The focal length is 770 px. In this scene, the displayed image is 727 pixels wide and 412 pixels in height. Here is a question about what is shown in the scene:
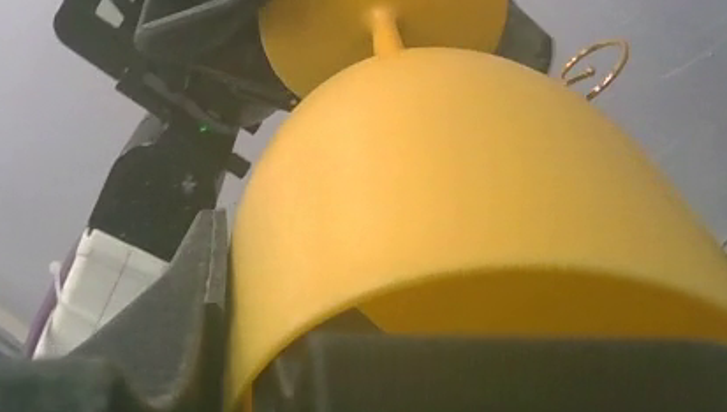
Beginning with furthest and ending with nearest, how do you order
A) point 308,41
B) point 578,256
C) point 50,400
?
1. point 308,41
2. point 578,256
3. point 50,400

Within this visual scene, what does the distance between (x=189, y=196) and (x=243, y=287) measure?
0.934 feet

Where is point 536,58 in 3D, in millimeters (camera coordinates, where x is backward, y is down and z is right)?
(-236, -45, 51)

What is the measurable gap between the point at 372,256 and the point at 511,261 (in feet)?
0.050

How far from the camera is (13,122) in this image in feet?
2.398

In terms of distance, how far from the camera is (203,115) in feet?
1.217

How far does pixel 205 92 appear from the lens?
0.366 meters

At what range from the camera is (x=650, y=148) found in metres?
0.806

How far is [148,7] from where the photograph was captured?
24.8 cm

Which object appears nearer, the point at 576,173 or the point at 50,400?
the point at 50,400

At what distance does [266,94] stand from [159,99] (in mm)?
109

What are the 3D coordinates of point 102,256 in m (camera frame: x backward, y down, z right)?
(-0.394, 0.027, -0.138)

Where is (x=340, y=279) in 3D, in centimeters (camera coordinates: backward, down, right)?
(-8.8, 0.8, -0.3)

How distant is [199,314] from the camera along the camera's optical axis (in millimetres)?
90

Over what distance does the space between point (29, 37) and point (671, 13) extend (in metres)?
0.617

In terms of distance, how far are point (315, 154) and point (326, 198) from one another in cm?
1.5

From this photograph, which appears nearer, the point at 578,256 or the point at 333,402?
the point at 333,402

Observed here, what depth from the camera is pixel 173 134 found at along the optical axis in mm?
359

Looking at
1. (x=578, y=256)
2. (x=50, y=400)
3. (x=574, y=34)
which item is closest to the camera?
(x=50, y=400)

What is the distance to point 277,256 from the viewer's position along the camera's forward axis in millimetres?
100

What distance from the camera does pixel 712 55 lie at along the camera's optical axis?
0.772 m

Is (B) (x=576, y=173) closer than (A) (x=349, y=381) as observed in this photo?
No

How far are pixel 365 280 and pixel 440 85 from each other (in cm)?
4.8
